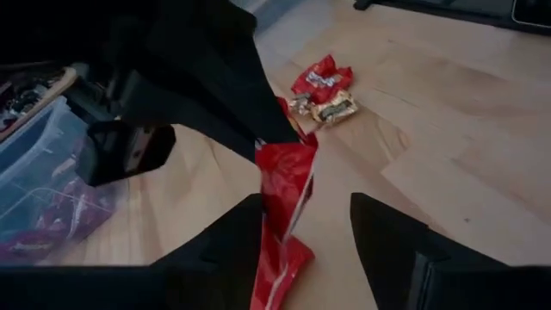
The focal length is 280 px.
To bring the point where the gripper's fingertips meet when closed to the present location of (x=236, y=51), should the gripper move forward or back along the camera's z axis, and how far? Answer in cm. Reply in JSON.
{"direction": "forward", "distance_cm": 2.8}

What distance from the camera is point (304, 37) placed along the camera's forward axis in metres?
0.471

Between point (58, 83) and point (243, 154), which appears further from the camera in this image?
point (58, 83)

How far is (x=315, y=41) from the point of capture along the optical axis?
1.458 feet

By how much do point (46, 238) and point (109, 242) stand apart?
110mm

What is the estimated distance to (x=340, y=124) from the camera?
0.314 metres

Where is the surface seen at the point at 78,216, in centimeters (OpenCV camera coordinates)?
(-30.9, 9.2, 43.0)

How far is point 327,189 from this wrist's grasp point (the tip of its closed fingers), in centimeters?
16.8

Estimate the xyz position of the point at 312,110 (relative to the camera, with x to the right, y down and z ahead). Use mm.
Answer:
(42, -56, 335)

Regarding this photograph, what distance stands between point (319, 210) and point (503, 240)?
13.6cm

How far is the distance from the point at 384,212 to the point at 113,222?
465 millimetres

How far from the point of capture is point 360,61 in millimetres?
361

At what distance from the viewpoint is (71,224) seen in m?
0.431

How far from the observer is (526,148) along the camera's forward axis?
0.673ft

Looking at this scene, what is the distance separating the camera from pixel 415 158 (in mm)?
246

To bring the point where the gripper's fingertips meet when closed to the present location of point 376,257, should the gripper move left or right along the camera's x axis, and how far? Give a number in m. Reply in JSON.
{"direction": "right", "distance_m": 0.020}

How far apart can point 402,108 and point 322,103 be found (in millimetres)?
89

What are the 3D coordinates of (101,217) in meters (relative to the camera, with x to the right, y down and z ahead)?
(-0.284, 0.097, 0.446)

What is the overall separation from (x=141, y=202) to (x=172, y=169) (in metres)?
0.069

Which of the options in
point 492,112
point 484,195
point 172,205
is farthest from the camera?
point 172,205

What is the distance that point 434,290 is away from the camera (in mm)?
57

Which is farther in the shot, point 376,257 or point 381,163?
point 381,163

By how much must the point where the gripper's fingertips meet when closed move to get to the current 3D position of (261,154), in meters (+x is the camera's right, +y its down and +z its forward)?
(-0.017, -0.020, 0.003)

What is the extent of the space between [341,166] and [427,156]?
0.078 meters

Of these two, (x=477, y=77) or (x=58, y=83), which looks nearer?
(x=477, y=77)

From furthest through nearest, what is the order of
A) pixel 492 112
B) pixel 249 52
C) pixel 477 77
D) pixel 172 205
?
pixel 172 205
pixel 477 77
pixel 492 112
pixel 249 52

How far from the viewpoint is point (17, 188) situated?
0.363 m
